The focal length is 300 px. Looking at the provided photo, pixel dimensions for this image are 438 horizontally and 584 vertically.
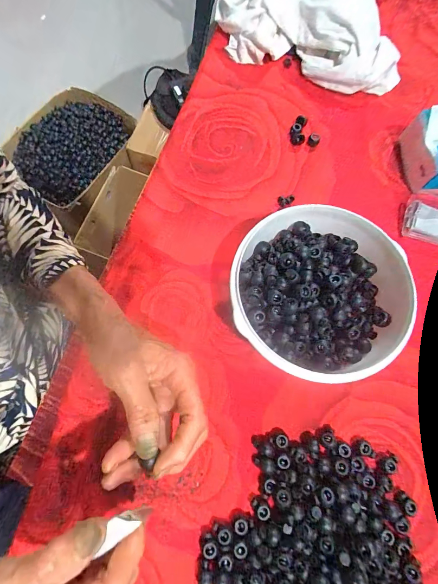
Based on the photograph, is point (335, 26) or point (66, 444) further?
point (335, 26)

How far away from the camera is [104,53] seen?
4.954 feet

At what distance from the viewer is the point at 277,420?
306 mm

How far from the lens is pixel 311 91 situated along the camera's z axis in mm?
417

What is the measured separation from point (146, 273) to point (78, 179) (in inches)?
20.44

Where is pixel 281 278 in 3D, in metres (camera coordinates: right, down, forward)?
(0.058, -0.013, 0.282)

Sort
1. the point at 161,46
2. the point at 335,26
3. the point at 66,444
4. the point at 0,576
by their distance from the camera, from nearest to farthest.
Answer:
the point at 0,576
the point at 66,444
the point at 335,26
the point at 161,46

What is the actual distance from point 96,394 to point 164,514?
0.13 metres

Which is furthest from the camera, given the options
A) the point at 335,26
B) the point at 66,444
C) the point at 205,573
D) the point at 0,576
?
the point at 335,26

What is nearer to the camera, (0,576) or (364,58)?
(0,576)

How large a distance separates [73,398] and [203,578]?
194mm

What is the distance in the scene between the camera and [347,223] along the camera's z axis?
0.29 meters

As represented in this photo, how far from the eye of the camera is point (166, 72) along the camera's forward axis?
78.0 centimetres

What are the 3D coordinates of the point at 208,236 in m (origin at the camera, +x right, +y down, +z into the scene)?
(-0.013, -0.066, 0.359)

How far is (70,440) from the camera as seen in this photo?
291mm

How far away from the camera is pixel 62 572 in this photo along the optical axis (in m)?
0.16

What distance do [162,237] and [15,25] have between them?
6.146ft

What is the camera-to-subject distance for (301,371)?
24.8 cm

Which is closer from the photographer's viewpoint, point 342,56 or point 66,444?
point 66,444

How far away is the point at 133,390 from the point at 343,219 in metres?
0.24

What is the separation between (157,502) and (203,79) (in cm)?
50.8

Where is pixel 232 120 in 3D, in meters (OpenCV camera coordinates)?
(0.018, -0.231, 0.406)

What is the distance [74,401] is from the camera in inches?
11.85
